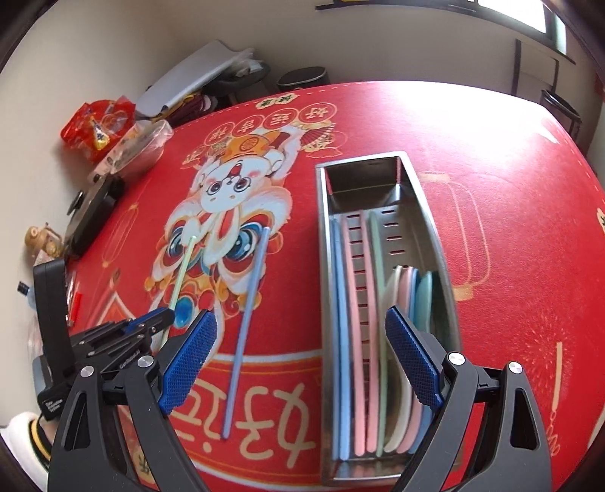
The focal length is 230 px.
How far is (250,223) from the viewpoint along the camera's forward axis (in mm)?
276

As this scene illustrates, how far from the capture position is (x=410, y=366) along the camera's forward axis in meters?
0.08

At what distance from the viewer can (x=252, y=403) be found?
173 millimetres

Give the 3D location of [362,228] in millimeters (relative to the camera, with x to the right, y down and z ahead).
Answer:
(63, -23, 225)

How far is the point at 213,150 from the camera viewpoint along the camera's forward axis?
0.41 m

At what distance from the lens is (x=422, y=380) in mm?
69

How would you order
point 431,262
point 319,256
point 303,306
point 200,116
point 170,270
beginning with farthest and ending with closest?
point 200,116, point 170,270, point 319,256, point 303,306, point 431,262

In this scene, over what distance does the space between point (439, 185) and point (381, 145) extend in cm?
10.1

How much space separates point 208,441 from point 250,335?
0.12 m

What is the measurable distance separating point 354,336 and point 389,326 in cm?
7.8

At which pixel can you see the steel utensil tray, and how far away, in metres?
(324, 265), 0.177 metres

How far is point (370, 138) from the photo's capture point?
0.29 m

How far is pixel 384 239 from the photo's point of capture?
0.21 metres

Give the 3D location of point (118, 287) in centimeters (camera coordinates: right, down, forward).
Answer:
(-30.4, 6.0, 30.5)

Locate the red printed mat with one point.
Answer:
[509,265]

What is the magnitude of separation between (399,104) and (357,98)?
3.30 inches

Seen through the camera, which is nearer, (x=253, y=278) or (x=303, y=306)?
(x=303, y=306)

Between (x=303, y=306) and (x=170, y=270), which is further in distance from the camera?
(x=170, y=270)

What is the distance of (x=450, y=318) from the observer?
0.13 meters
